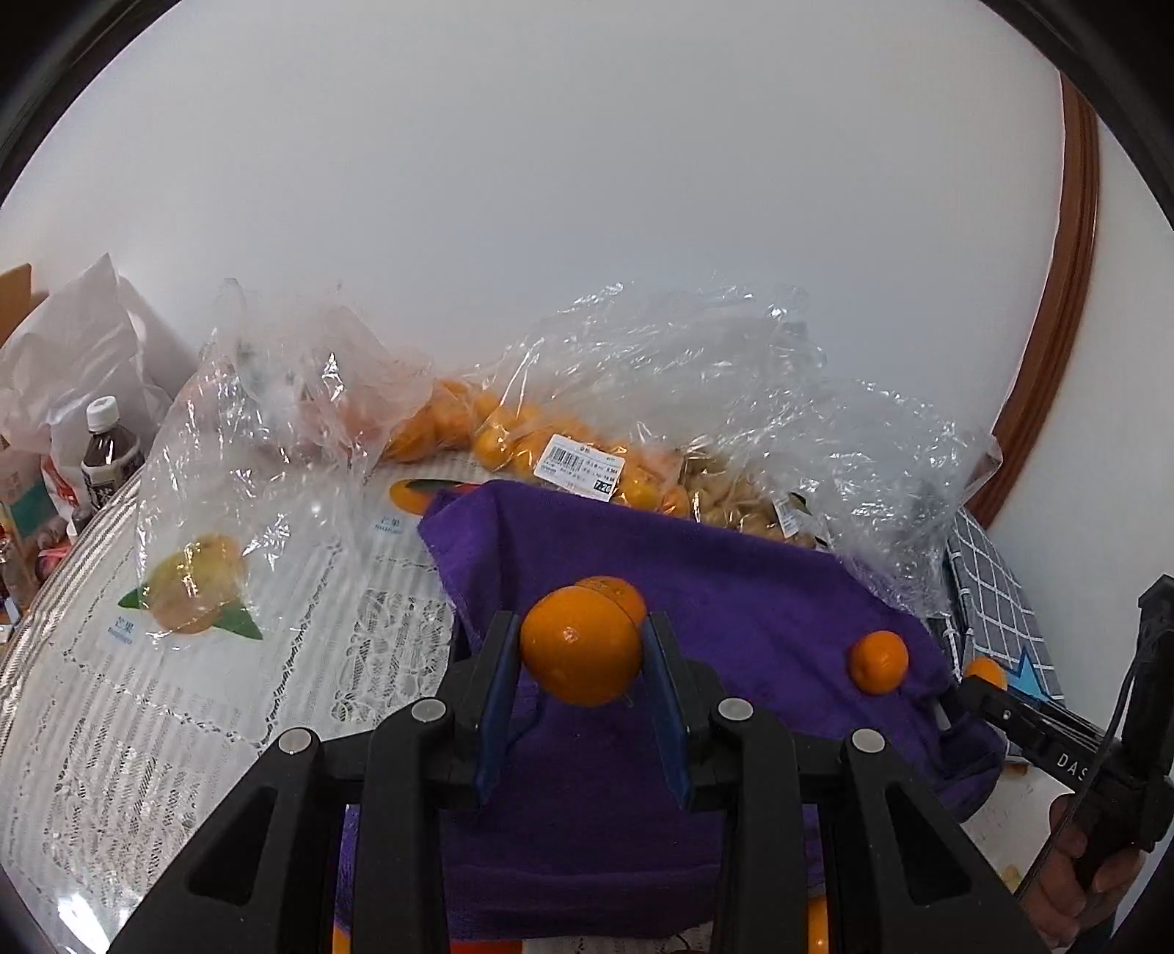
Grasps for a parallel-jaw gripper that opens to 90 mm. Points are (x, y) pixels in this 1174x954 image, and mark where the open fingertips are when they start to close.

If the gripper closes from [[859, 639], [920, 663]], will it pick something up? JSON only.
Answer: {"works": false, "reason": "misses"}

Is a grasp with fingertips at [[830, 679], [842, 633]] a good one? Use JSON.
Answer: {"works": false, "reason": "slips"}

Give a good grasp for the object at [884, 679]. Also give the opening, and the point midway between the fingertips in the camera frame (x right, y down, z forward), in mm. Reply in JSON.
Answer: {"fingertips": [[837, 646], [901, 698]], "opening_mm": 63, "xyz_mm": [192, 107, 239]}

